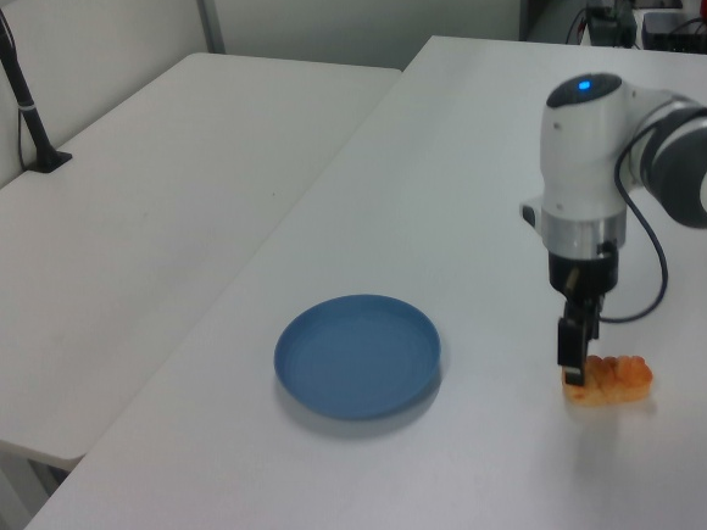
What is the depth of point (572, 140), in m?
0.712
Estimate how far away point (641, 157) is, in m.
0.722
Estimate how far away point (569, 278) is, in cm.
79.9
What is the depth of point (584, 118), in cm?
70.0
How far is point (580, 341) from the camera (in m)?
0.793
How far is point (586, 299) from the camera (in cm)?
80.3
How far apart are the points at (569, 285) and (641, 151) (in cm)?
16.6
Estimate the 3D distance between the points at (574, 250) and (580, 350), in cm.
11.2
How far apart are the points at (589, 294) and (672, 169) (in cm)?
18.4
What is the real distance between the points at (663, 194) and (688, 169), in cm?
3.5
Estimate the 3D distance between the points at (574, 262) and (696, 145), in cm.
19.6
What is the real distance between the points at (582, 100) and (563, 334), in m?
0.253
